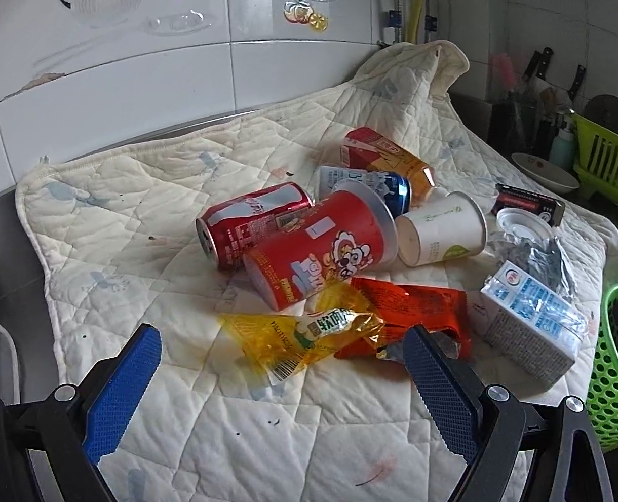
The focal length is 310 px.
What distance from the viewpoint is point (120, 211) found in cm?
33.0

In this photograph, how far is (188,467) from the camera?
14.9 cm

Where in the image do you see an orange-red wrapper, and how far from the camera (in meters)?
(406, 314), 0.238 meters

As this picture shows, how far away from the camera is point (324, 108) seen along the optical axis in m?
0.489

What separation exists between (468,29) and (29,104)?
942 millimetres

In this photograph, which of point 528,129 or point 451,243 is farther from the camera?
point 528,129

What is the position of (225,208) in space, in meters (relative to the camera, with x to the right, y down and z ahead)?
(-0.077, -0.039, 0.280)

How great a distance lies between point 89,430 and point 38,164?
326 millimetres

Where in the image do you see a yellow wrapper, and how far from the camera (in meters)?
(305, 334), 0.185 meters

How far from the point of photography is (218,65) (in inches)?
14.39

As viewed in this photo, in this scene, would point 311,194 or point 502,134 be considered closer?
point 311,194

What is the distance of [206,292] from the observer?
0.915ft

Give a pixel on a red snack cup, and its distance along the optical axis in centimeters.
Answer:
(320,248), 24.2 centimeters

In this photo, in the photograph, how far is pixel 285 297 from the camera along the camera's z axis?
0.237 meters

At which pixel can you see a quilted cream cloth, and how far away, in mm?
(229, 446), 165 mm

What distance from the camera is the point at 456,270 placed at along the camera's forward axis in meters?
0.308

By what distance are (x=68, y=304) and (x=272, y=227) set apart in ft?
0.746

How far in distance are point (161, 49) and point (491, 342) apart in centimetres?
47.8

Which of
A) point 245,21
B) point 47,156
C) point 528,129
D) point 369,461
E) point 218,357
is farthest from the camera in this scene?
point 528,129

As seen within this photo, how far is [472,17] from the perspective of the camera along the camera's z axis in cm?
56.7

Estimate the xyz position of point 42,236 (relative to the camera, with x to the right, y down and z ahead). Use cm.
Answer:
(-30.9, -1.5, 26.6)

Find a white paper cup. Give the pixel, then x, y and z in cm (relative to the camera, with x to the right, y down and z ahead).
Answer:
[441,230], at (12.8, -1.9, 28.2)

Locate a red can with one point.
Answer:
(249, 223)
